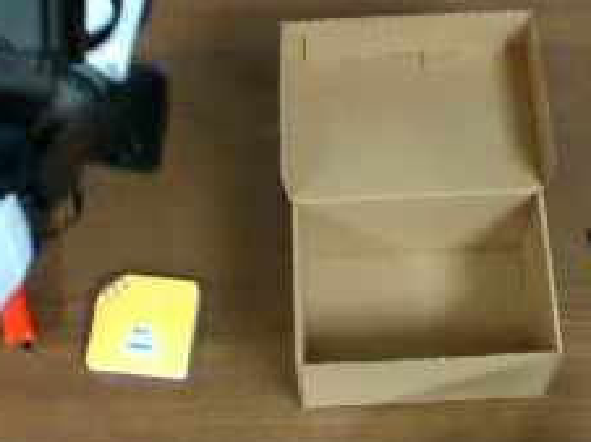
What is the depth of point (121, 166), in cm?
72.7
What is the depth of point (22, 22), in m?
0.58
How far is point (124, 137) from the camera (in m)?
0.72
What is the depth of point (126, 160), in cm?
72.5
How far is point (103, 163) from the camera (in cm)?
72.7
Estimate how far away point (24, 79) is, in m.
0.59
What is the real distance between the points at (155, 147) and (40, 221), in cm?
16.2
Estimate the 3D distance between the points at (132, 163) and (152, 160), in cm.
1.3
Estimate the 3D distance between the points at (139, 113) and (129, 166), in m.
0.03
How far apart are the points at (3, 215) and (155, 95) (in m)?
0.21
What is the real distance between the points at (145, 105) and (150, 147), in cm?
2.5
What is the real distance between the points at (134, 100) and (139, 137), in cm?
2.2
